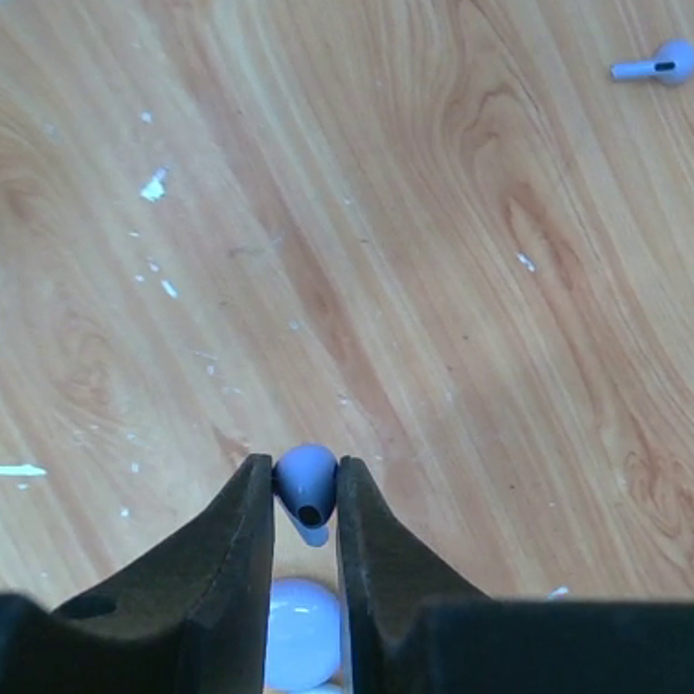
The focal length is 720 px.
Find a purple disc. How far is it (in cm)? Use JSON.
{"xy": [303, 608], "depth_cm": 30.5}
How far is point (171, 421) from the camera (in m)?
0.311
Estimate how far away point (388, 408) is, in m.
0.313
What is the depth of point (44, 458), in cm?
31.1
